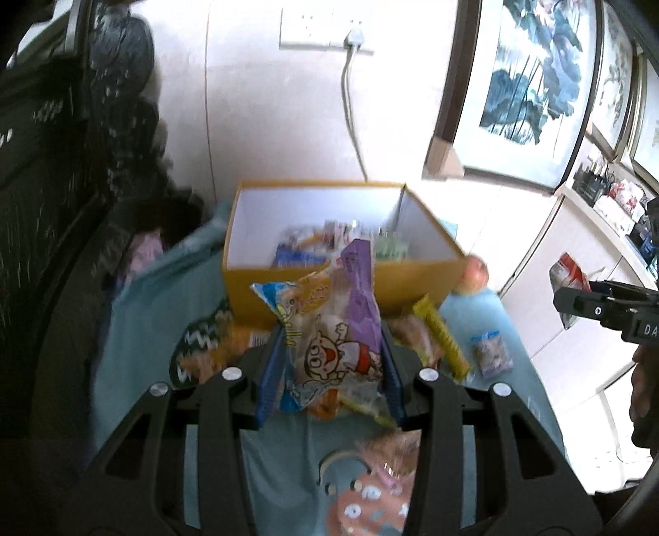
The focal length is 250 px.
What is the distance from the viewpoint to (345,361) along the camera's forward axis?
0.093m

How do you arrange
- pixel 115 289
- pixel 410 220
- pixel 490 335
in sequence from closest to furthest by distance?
1. pixel 115 289
2. pixel 490 335
3. pixel 410 220

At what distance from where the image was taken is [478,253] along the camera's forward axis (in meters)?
0.847

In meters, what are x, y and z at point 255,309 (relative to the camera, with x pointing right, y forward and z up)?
(-0.093, 0.307, -0.059)

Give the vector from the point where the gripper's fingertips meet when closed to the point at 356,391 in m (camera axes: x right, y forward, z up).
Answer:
(0.029, 0.109, -0.100)

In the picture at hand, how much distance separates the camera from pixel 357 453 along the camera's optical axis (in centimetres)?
23.3

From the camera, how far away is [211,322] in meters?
0.340

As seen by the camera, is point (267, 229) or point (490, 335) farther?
point (267, 229)

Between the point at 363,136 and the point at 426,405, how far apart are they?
0.504m

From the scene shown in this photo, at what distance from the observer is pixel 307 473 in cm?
20.9

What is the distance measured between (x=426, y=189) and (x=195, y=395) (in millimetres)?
645

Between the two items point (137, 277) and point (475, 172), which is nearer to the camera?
point (137, 277)

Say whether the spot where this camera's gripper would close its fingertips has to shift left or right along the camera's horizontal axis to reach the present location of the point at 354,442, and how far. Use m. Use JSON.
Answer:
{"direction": "right", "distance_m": 0.030}

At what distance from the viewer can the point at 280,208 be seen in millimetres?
466

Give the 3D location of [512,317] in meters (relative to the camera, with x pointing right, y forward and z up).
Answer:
(0.977, 1.062, -0.292)

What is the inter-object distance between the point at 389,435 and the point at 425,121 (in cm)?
56.9

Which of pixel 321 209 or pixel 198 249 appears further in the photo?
pixel 321 209

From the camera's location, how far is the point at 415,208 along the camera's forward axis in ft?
1.470

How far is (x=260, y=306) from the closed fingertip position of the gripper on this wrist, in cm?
19.3

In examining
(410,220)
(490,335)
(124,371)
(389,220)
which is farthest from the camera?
(389,220)

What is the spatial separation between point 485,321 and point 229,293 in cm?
41.9

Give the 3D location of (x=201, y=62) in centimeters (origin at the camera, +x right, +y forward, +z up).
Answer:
(-21.9, 29.1, 34.5)

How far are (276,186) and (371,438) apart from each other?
420 mm

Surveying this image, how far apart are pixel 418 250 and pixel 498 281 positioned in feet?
3.073

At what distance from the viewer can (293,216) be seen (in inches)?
19.00

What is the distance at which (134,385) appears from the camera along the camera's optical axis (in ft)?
0.782

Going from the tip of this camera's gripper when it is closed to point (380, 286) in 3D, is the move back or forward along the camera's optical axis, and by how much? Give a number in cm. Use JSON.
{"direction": "forward", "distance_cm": 18.6}
